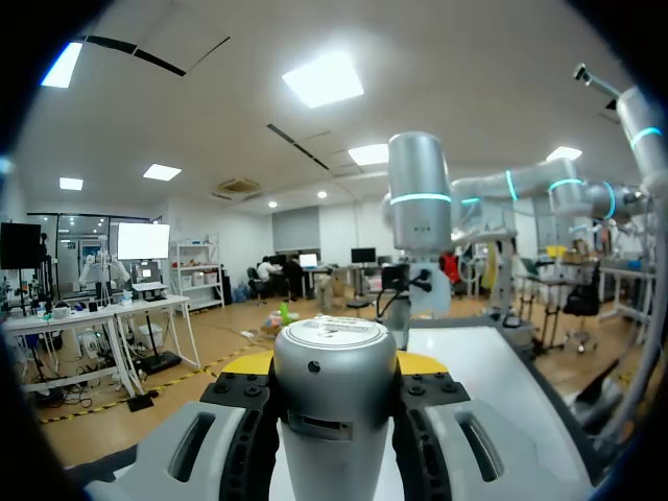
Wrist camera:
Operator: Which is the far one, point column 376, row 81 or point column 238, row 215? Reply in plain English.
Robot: Point column 238, row 215.
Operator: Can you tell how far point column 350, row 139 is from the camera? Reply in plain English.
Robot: It's roughly 9.1 feet from the lens.
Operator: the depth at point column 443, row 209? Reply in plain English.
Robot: Approximately 0.9 feet.
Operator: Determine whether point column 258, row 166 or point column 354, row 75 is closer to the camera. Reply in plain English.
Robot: Point column 354, row 75, by the look of it.
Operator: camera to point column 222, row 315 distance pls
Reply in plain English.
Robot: About 12.4 feet.
